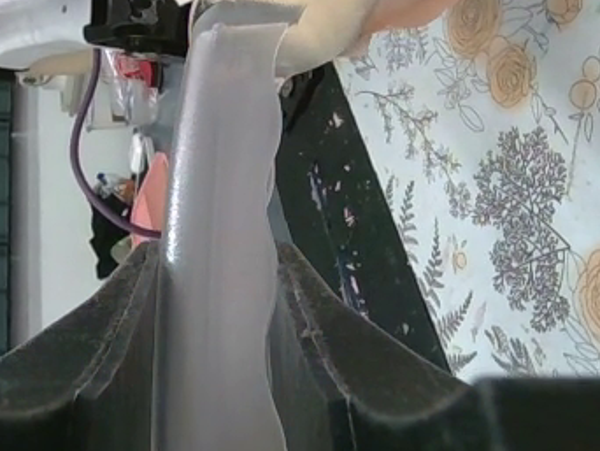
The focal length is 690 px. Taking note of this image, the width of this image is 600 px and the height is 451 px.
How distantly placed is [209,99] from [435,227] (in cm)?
23.8

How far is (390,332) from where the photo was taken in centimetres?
40.7

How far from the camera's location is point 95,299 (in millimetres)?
107

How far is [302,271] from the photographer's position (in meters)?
0.12

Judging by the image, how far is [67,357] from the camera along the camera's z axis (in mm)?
84

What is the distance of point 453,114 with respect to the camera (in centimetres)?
34.6

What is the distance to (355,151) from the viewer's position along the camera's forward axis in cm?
44.3

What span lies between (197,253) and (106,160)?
2.60 meters

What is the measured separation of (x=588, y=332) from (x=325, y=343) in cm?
21.2

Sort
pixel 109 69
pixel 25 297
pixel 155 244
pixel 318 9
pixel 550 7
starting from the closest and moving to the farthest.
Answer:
pixel 155 244 < pixel 318 9 < pixel 550 7 < pixel 109 69 < pixel 25 297

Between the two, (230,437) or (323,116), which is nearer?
(230,437)

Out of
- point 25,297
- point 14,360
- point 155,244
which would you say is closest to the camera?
point 14,360

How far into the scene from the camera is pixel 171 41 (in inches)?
19.11

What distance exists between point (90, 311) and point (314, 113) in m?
0.41

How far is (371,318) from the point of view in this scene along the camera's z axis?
1.404 feet

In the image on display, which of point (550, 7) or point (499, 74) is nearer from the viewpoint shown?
point (550, 7)

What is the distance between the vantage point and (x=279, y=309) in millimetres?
117

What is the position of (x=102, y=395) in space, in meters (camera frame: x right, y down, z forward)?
(-0.020, 0.017, 0.070)

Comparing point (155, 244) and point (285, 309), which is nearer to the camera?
point (285, 309)

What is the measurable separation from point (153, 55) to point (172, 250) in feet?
1.30

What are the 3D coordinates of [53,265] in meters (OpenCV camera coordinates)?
(-0.904, 0.149, 2.466)

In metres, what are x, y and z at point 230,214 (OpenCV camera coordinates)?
(-0.014, -0.002, 0.134)

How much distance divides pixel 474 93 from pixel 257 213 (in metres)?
0.22
